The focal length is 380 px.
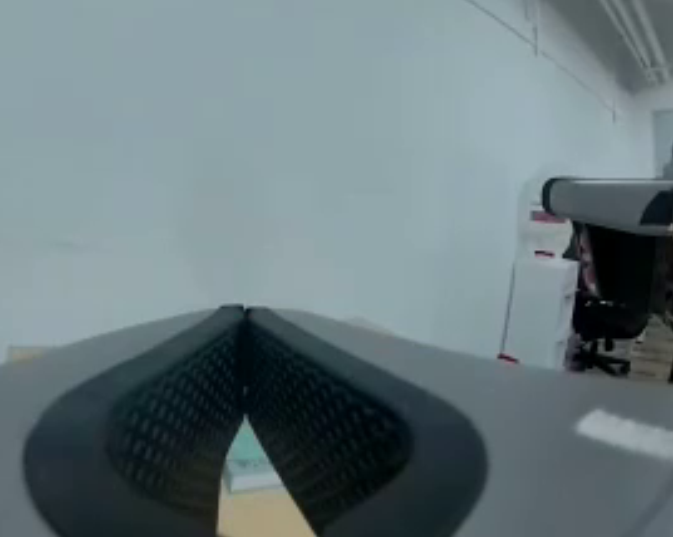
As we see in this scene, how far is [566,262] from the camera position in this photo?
2031 mm

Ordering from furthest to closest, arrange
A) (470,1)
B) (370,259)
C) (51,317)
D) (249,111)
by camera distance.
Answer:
(470,1), (370,259), (249,111), (51,317)

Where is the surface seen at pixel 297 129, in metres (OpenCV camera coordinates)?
(-0.101, -0.389, 1.026)

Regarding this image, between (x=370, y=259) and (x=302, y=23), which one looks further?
(x=370, y=259)

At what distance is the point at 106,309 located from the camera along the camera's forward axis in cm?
80.5

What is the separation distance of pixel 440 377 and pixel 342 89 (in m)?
1.170

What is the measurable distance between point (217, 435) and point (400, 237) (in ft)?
4.420

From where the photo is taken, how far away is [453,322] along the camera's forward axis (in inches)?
70.82

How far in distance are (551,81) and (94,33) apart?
272.0 centimetres

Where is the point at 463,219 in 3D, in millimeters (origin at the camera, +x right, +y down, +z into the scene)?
(556, -194, 1697)

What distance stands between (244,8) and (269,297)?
816 mm

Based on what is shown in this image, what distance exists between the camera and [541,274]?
204.4cm

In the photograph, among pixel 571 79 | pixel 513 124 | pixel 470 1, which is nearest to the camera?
pixel 470 1

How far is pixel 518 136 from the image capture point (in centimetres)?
199.0

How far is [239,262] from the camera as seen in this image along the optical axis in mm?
1002

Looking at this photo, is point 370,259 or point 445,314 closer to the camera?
point 370,259

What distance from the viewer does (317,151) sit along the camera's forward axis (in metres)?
1.091

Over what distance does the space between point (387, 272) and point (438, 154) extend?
1.687 feet

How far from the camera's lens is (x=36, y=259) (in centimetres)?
67.3

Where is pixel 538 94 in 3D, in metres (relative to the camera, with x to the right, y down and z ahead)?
(1.301, -0.974, 2.146)

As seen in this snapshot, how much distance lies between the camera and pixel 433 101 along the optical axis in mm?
1424

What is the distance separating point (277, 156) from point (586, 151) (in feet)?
9.909

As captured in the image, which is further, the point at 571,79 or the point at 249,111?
the point at 571,79
